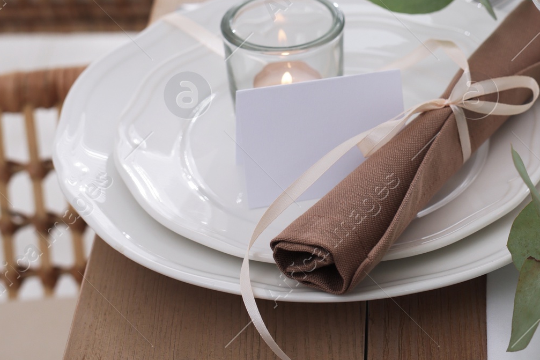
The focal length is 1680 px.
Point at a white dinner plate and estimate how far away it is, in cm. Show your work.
Location: (209, 263)
Endpoints: (54, 147), (506, 263)
Span in the image = √((506 − 54)² + (263 − 147)²) = 467 px
Actual span ≈ 22.3 cm
Distance = focal length × actual span ÷ span in the image = 1680 × 22.3 ÷ 467 = 80.2 cm
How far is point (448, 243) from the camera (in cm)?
77.2
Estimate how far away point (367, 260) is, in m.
0.751
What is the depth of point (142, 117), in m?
0.865
